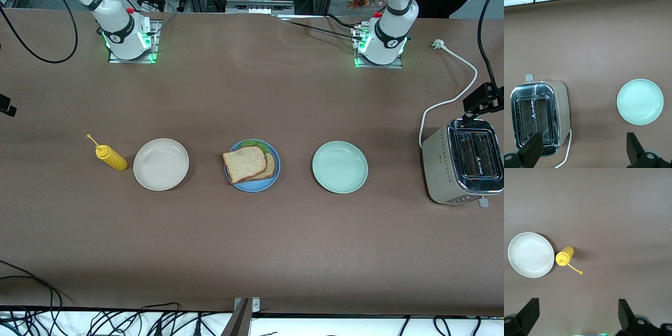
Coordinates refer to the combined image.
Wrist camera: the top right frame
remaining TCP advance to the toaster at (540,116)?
approximately 30.8 centimetres

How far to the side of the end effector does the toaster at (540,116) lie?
17.1 centimetres to the left

